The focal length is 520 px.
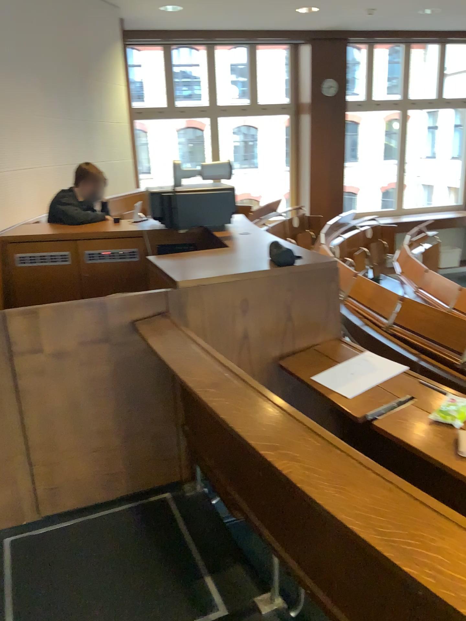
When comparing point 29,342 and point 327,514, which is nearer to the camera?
point 327,514

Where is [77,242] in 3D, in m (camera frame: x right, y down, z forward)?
(-0.98, -0.39, 3.28)

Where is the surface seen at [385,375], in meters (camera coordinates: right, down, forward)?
(0.57, 0.27, 1.92)

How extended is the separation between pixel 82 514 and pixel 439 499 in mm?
1316

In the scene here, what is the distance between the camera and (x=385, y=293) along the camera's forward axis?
3.18 meters

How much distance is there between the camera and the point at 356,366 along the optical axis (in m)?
2.01

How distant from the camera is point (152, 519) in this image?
1.99 metres

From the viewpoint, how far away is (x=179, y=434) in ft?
7.05

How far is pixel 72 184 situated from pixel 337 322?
245cm

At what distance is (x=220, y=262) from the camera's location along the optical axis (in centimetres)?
229

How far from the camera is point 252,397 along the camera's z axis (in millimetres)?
1263

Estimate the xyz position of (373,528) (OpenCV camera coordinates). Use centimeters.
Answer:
(23, 36, 83)

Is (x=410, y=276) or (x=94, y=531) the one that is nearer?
(x=94, y=531)

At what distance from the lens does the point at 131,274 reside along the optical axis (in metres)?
3.31

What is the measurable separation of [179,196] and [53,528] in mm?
1936

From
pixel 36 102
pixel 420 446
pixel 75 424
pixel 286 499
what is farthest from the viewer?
pixel 36 102

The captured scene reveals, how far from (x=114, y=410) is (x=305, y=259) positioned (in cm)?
100

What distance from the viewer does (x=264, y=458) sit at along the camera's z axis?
1.06 meters

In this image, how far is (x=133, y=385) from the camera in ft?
6.63

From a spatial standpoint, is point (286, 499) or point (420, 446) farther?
point (420, 446)

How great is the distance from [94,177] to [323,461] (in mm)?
3354

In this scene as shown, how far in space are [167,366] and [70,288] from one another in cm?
200

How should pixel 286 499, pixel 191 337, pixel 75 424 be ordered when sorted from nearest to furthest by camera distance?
1. pixel 286 499
2. pixel 191 337
3. pixel 75 424
